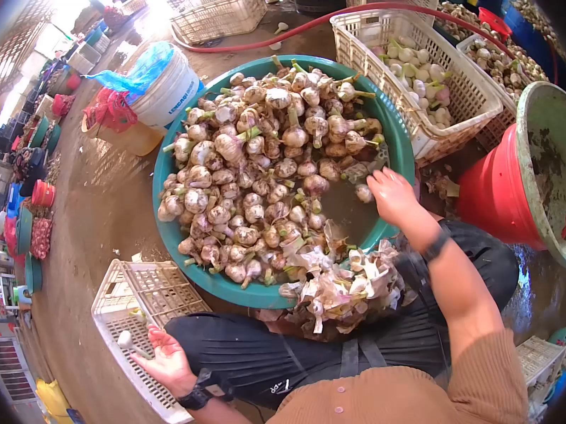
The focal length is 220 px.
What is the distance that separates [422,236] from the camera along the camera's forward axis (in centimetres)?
29.1

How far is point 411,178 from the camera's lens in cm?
44.7

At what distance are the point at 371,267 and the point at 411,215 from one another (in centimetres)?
13.8

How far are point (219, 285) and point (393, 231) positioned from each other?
0.432 metres

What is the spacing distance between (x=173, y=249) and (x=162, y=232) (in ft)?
0.224

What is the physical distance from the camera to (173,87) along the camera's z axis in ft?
1.810

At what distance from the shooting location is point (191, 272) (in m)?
0.526

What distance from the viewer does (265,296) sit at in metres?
0.463

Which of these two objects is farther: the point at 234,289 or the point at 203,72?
the point at 203,72

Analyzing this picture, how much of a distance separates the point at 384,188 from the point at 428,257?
0.518 feet

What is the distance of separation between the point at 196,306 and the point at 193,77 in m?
0.827

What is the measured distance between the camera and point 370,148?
1.726 feet

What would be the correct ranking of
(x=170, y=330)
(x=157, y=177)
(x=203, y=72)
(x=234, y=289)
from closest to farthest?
(x=170, y=330) → (x=234, y=289) → (x=157, y=177) → (x=203, y=72)

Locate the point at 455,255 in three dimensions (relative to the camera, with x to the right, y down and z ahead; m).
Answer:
(0.265, 0.066, 0.250)

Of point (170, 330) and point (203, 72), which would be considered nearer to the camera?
point (170, 330)

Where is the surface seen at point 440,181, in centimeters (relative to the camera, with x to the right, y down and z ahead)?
(54.7, -10.8, 60.7)

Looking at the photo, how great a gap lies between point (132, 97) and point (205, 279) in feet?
1.863

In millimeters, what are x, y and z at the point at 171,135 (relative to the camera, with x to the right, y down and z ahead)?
(-370, -259, 625)

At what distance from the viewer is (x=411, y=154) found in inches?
17.97

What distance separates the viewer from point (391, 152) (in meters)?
0.502

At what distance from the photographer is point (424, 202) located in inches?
24.81

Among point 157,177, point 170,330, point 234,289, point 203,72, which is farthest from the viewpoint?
point 203,72
